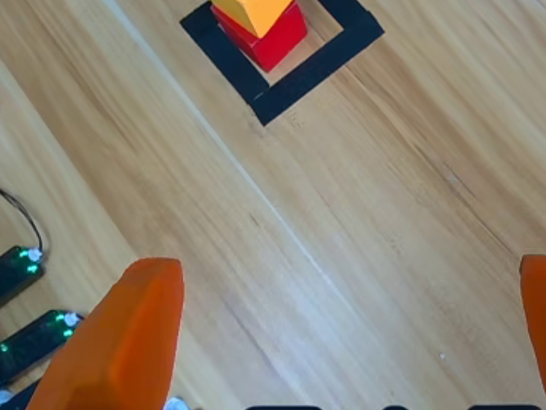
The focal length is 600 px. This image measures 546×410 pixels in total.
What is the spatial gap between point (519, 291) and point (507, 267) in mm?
16

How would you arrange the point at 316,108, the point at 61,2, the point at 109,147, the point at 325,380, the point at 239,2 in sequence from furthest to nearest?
1. the point at 61,2
2. the point at 109,147
3. the point at 316,108
4. the point at 325,380
5. the point at 239,2

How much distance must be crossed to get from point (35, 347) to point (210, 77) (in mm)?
212

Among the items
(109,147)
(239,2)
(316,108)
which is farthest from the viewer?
(109,147)

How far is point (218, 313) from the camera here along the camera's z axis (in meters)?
0.381

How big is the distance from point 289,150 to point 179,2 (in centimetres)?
13.8

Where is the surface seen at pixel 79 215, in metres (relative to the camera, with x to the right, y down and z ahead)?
(-0.131, 0.008, 0.418)

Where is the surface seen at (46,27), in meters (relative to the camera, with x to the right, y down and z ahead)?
(-0.164, -0.128, 0.456)

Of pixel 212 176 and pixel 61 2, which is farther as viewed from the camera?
pixel 61 2

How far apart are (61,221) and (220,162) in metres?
0.118

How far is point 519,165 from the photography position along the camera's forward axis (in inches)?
14.07

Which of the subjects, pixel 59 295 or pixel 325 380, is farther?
pixel 59 295

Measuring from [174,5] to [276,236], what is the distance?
0.184m

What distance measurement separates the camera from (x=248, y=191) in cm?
39.4

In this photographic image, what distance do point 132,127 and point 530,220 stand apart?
10.65 inches

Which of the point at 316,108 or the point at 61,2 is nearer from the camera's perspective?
the point at 316,108

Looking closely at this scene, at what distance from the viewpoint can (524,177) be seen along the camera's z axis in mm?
355

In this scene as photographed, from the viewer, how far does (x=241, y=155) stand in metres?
0.401

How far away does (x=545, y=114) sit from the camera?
0.360 metres

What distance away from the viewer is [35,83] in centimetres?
44.8

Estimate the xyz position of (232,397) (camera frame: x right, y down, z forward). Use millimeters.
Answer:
(-25, 120, 368)

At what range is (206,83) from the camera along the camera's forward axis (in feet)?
1.369

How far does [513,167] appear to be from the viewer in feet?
1.175
